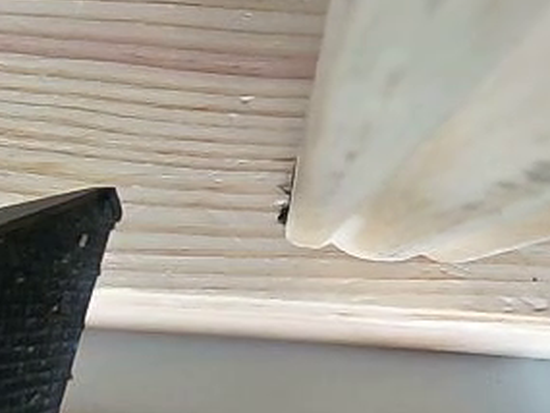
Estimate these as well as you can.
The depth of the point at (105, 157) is 131 mm.
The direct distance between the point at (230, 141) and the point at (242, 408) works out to 58 mm.
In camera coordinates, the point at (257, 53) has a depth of 136 mm.
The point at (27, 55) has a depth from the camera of 143 mm.
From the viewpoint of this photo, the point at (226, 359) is 138 mm away.
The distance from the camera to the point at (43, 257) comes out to 82 mm.
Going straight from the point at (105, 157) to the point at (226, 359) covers 53 mm.
